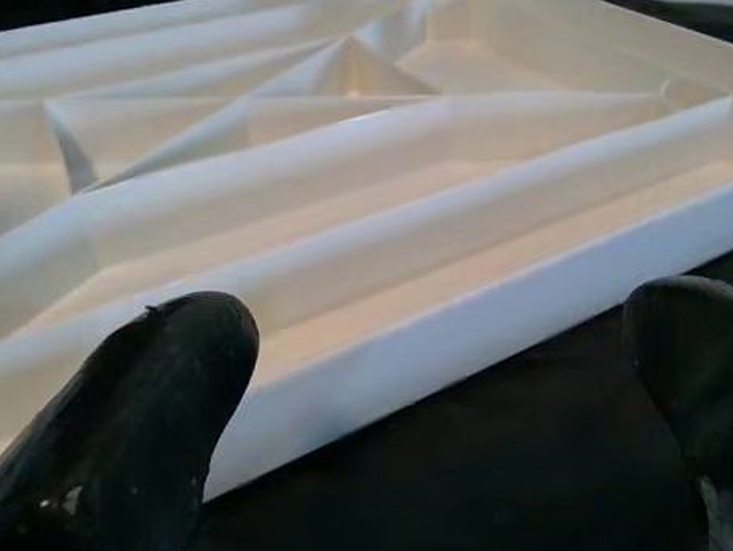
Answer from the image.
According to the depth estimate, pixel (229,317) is 9.6 centimeters from the camera.
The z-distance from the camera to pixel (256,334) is 10.7 centimeters.
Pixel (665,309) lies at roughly 9.1 centimeters from the camera.
